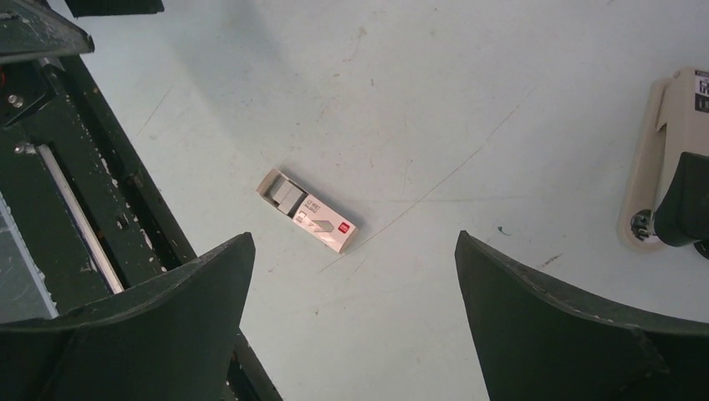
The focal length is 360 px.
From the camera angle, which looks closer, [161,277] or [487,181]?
[161,277]

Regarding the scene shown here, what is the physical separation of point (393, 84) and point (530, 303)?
0.989 feet

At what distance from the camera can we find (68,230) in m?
0.376

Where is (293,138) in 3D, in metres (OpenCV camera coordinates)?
(-0.063, -0.062, 0.360)

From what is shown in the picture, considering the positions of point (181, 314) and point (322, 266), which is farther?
point (322, 266)

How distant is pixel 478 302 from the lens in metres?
0.121

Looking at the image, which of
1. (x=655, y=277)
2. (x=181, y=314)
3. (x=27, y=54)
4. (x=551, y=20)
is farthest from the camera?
(x=551, y=20)

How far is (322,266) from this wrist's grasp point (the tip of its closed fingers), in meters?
0.196

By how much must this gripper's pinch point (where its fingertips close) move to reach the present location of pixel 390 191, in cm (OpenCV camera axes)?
(3.3, -2.5, 18.9)

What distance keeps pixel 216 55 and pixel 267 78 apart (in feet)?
0.220

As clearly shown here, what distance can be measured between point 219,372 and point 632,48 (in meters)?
0.412

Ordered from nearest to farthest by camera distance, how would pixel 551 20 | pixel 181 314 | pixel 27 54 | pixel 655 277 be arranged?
pixel 181 314 < pixel 27 54 < pixel 655 277 < pixel 551 20

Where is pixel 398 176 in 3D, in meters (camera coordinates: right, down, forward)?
(0.038, -0.022, 0.340)

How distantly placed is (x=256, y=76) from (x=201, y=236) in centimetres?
17.4

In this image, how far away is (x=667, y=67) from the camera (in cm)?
31.9

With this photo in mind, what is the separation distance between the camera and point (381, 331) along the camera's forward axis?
32.2cm

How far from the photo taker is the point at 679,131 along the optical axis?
275 millimetres

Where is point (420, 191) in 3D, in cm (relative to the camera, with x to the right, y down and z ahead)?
(5.9, -0.8, 33.5)

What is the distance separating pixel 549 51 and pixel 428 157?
0.152 meters

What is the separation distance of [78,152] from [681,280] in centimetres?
59.5

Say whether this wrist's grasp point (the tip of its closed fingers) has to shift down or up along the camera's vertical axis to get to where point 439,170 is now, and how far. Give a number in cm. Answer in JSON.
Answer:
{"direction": "up", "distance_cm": 4.4}

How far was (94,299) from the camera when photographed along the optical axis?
1.181ft

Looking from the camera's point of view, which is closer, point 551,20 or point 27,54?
point 27,54

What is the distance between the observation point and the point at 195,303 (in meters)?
0.094

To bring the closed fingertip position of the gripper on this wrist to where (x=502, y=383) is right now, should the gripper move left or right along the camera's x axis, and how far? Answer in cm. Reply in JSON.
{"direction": "right", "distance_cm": 4.3}

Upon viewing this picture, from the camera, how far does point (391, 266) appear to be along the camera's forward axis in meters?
0.329

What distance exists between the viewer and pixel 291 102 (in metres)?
0.366
